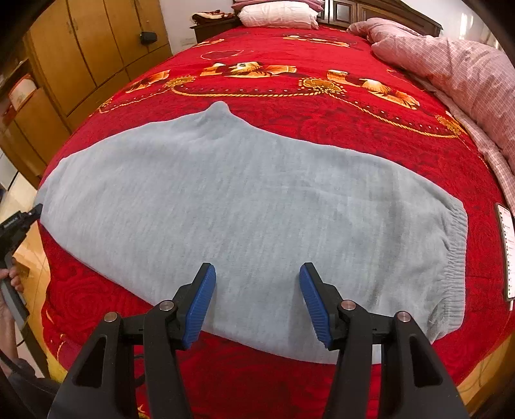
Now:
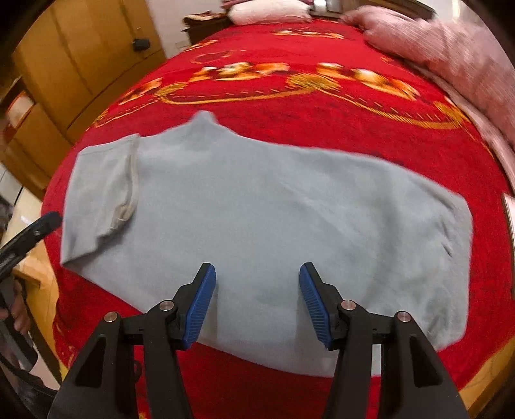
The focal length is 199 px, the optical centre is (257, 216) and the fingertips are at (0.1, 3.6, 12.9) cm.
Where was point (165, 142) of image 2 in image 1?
[177, 129]
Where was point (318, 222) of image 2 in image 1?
[330, 212]
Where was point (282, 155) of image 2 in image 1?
[296, 147]
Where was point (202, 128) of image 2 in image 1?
[217, 117]
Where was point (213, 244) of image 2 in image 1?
[222, 228]
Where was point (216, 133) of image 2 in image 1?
[231, 123]
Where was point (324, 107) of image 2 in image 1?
[333, 110]
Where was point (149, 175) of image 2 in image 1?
[159, 160]
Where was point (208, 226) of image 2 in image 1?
[219, 211]
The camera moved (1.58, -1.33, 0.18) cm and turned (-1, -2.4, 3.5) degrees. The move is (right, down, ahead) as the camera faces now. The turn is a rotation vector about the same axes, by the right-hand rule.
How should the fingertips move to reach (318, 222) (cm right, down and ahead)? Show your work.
Same point in image 1: (330, 212)
Lens distortion: too large to triangulate
Estimated depth ≈ 13.7 cm
Right of the camera = (x - centre x) * depth / focal length = (318 - 257) * 13.7 / 199 = 4.2 cm
Down from the camera = (y - centre y) * depth / focal length = (222 - 216) * 13.7 / 199 = 0.4 cm
From the fingertips = (right, down, depth) - fingertips = (4.2, 0.4, 13.7) - (0.1, 3.6, 12.9) = (4.1, -3.2, 0.8) cm
If I closed now, would that point be between the fingertips? no
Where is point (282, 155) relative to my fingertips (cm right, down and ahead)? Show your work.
Same point in image 1: (296, 147)
Lens distortion: small
Without the rotation = (296, 147) rotated by (1, 2.4, -3.5) degrees = (301, 140)
Disparity in x = 301 - 282 = 19 px
Pixels from centre = 301 - 257 = 44 px
Depth = (focal length * move right - pixels from centre * move ahead) / disparity = (199 * 1.58 - 44 * 0.18) / 19 = (314.42 - 7.92) / 19 = 306.5 / 19 = 16.1 cm
Right of the camera ≈ 2.1 cm
Down from the camera ≈ -5.2 cm
From the fingertips = (right, down, depth) - fingertips = (2.1, -5.2, 16.1) - (0.1, 3.6, 12.9) = (2.0, -8.8, 3.2) cm
If I closed now, would that point be between the fingertips? no
